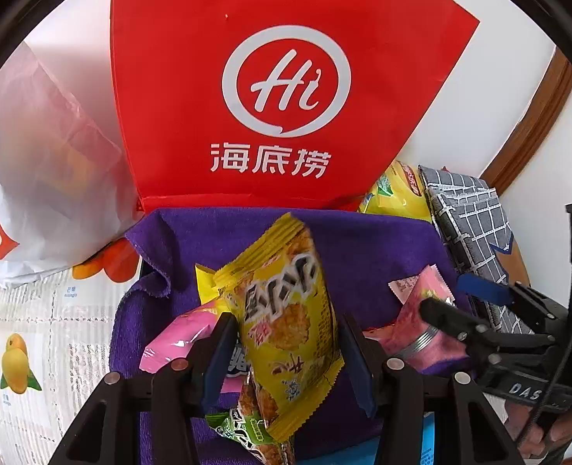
which nearer pixel x=299, y=193 vs pixel x=223, y=157 ... Pixel x=223, y=157
pixel x=190, y=327 depth (from camera) ... 118 mm
range to pixel x=463, y=231 ... 246 mm
pixel x=346, y=85 z distance from camera ... 136 mm
pixel x=479, y=199 depth ... 331 mm
pixel x=182, y=420 z-depth ... 44 mm
